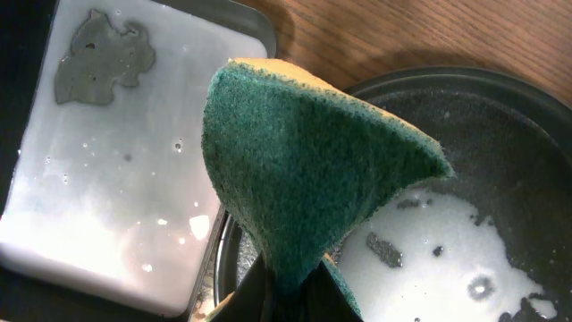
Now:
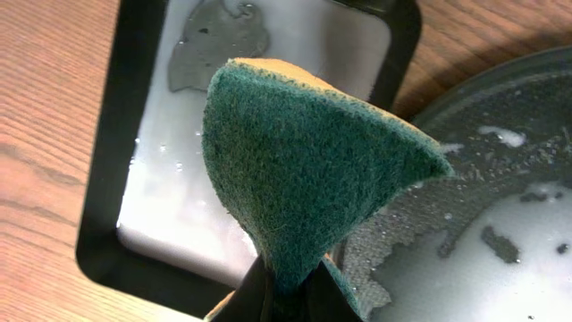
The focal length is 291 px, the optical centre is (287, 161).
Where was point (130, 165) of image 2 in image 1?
[12, 177]
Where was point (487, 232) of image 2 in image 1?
[371, 238]
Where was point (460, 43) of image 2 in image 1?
[330, 61]
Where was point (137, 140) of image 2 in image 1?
[19, 152]
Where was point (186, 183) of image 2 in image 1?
[74, 197]
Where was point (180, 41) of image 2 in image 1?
[67, 55]
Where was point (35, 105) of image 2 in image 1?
out of view
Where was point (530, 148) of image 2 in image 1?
hidden
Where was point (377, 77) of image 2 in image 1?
hidden
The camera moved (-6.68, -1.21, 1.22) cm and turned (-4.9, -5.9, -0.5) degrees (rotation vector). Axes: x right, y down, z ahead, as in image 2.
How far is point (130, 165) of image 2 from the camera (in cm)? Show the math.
In image 1: (12, 177)
Lens distortion: small
With the camera's turn undone = (12, 177) rotated by (4.9, 5.9, 0.5) degrees = (64, 150)
Shift in x = 64 - 130 = -66 px
Pixels from centre = 64 - 287 = -223 px
Depth = (focal length × move right - pixels from centre × move ahead) / shift = (291 × (-6.68) - (-223) × 1.22) / (-66) = (-1943.88 - (-272.06)) / (-66) = -1671.82 / (-66) = 25.3 cm
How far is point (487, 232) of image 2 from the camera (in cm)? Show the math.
In image 1: (371, 238)
Lens distortion: small
With the camera's turn undone = (371, 238) rotated by (4.9, 5.9, 0.5) degrees = (402, 215)
Shift in x = 402 - 487 = -85 px
Pixels from centre = 402 - 287 = 115 px
Depth = (focal length × move right - pixels from centre × move ahead) / shift = (291 × (-6.68) - 115 × 1.22) / (-85) = (-1943.88 - 140.3) / (-85) = -2084.18 / (-85) = 24.5 cm
